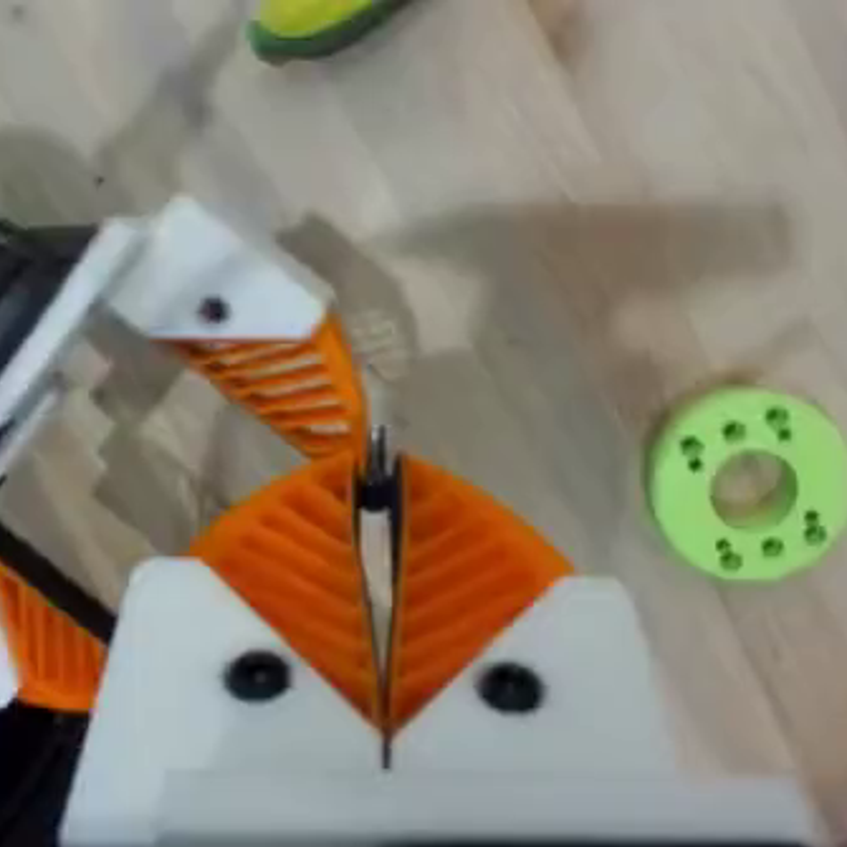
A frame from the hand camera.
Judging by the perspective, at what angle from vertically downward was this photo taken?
about 12°
